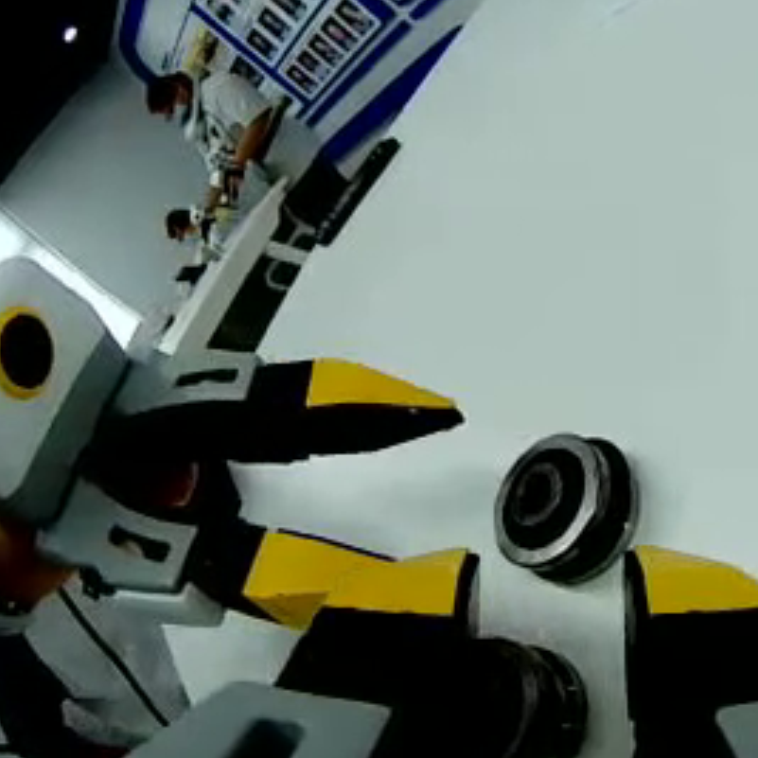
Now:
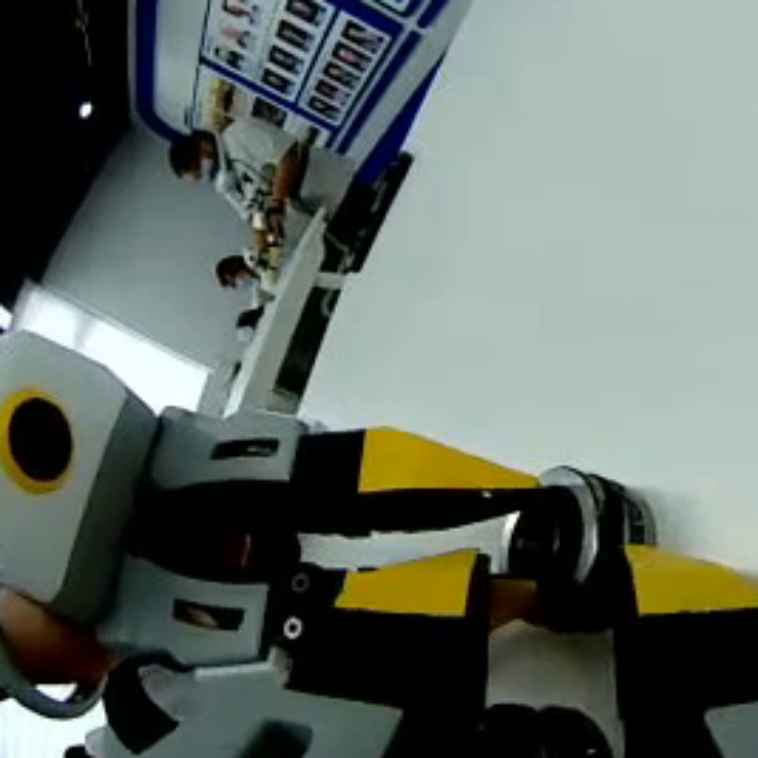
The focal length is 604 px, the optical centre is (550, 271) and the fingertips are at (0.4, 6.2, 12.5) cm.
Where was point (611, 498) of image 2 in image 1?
[607, 461]
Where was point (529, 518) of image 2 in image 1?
[528, 473]
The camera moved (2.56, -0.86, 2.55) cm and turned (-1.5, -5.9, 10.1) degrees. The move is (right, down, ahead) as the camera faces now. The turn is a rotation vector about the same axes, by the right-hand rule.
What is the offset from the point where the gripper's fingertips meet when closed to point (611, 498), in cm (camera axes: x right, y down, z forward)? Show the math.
In image 1: (607, 461)
Lens distortion: small
With the camera's turn undone = (607, 461) rotated by (1.5, 5.9, -10.1) degrees = (701, 429)
Disparity in x = 701 - 611 = 90 px
Pixels from centre = 701 - 550 = 151 px
Depth = (focal length * move right - pixels from centre * move ahead) / disparity = (604 * 2.56 - 151 * 2.55) / 90 = (1546.24 - 385.05) / 90 = 1161.19 / 90 = 12.9 cm
Right of the camera: about 1.4 cm
Down from the camera: about 5.1 cm
Offset = (right, down, depth) - fingertips = (1.4, 5.1, 12.9) - (0.4, 6.2, 12.5) = (1.0, -1.1, 0.4) cm
Would closing now pinch that exact spot? maybe
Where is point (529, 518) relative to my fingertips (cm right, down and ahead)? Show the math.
In image 1: (528, 473)
Lens distortion: small
With the camera's turn undone = (528, 473) rotated by (1.5, 5.9, -10.1) degrees = (624, 452)
Disparity in x = 624 - 529 = 95 px
Pixels from centre = 624 - 550 = 74 px
Depth = (focal length * move right - pixels from centre * move ahead) / disparity = (604 * 2.56 - 74 * 2.55) / 95 = (1546.24 - 188.7) / 95 = 1357.54 / 95 = 14.3 cm
Right of the camera: about -0.5 cm
Down from the camera: about 6.2 cm
Offset = (right, down, depth) - fingertips = (-0.5, 6.2, 14.3) - (0.4, 6.2, 12.5) = (-0.9, 0.0, 1.8) cm
Would closing now pinch that exact spot? no
